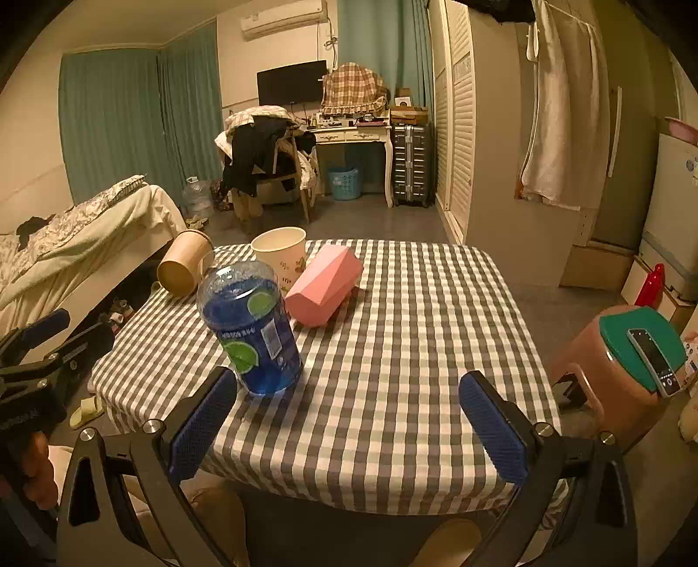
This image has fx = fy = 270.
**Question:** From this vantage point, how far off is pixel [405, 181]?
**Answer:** I'd say 6.8 ft.

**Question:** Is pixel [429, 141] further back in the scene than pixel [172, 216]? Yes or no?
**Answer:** Yes.

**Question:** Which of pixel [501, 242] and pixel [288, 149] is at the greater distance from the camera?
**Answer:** That would be pixel [288, 149].

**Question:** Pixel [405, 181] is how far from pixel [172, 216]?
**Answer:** It comes to 5.8 ft.

